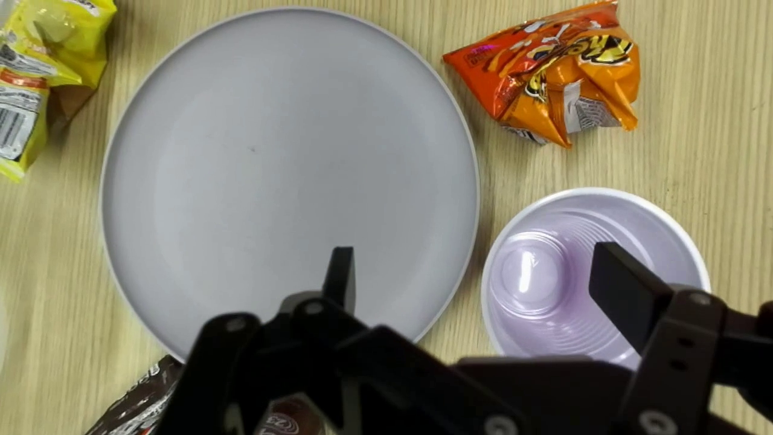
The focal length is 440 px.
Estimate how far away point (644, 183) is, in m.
0.299
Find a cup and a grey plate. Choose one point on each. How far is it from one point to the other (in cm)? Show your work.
Cup: pixel (532, 272), depth ≈ 29.6 cm
Grey plate: pixel (290, 151), depth ≈ 31.6 cm
Difference across the image ≈ 18.7 cm
Depth difference = 31.6 - 29.6 = 2.0 cm
Total distance = sqrt(difference across the image^2 + depth difference^2) = sqrt(18.7^2 + 2.0^2) = 18.8 cm
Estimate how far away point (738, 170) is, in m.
0.293
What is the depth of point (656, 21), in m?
0.304
